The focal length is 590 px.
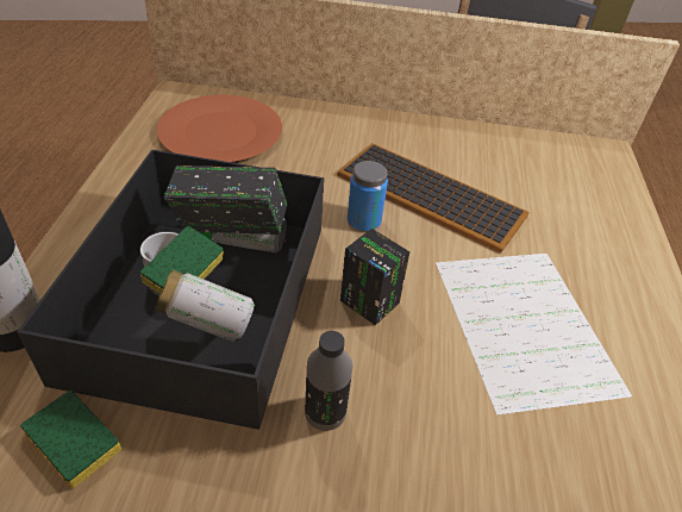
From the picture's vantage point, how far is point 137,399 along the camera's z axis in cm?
78.3

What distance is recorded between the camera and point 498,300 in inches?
38.17

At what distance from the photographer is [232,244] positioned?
0.993 metres

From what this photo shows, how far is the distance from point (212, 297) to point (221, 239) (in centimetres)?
23.3

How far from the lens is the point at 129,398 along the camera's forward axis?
785 millimetres

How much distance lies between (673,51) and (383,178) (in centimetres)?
70.6

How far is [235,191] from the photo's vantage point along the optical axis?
880 millimetres

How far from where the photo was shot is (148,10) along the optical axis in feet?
4.235

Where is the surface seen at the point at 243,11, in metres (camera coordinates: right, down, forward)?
(-0.210, -0.528, 1.263)

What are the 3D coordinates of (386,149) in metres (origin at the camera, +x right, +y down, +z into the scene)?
(0.096, -0.224, 1.234)

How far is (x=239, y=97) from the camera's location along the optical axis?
1343mm

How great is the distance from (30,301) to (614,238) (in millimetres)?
990

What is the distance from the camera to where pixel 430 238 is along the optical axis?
1066mm

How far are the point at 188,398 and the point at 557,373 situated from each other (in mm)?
530

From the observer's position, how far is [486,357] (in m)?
0.886

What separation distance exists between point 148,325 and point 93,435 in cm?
19.2

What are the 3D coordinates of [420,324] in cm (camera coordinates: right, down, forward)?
(12.6, 10.7, 92.4)
